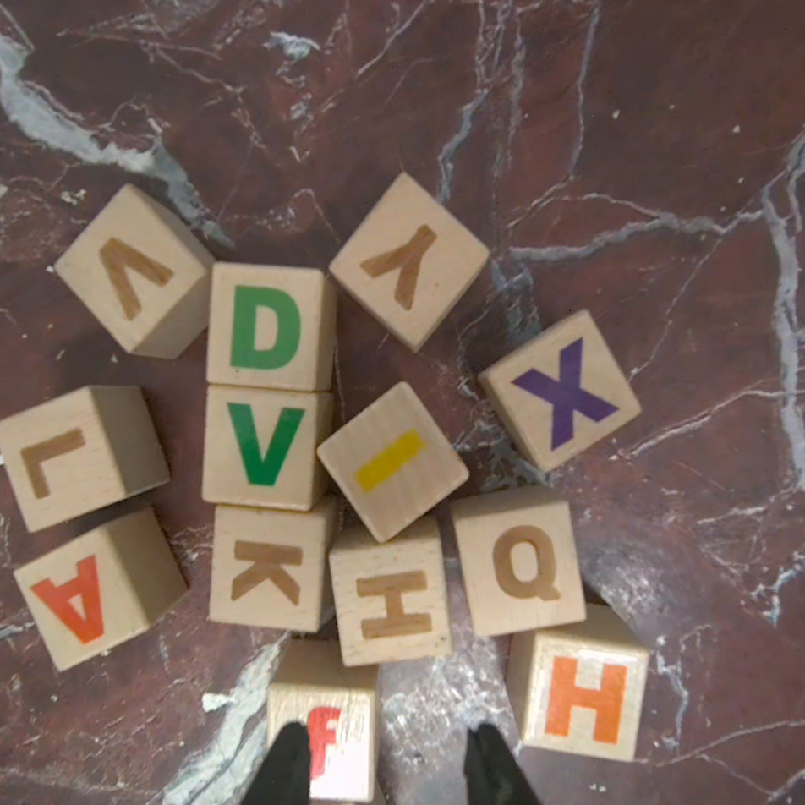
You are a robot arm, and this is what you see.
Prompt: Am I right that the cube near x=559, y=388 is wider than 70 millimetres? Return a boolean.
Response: false

